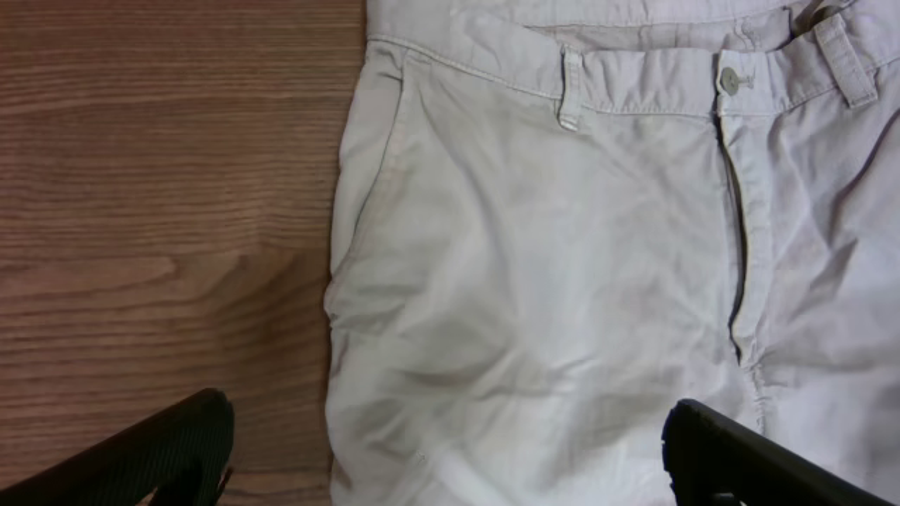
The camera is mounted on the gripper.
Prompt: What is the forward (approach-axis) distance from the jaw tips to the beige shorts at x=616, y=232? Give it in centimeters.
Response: about 19.0cm

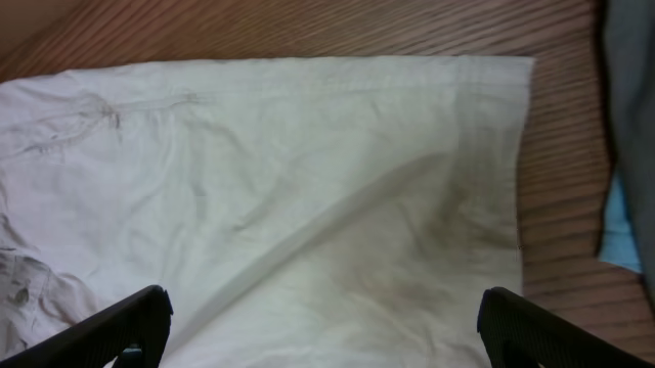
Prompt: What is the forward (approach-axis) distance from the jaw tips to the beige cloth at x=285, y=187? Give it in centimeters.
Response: about 15.3cm

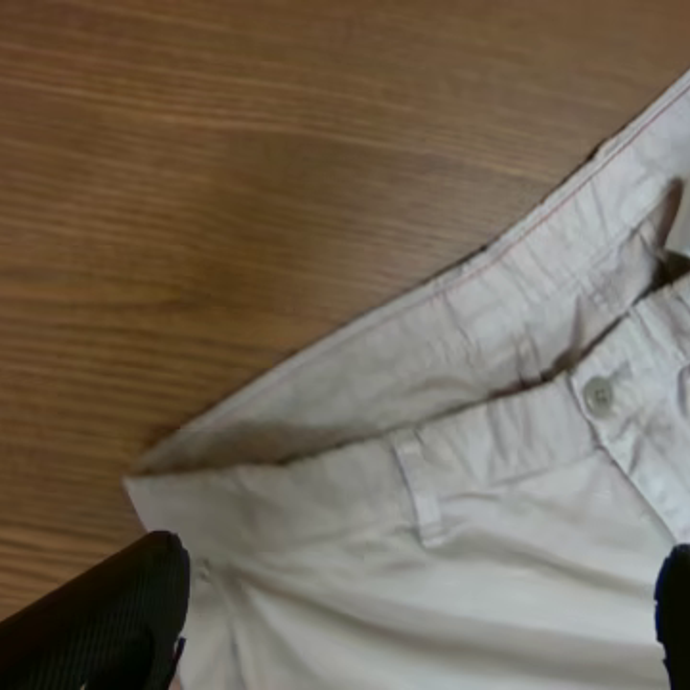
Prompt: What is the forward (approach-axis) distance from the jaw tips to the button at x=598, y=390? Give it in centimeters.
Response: about 19.7cm

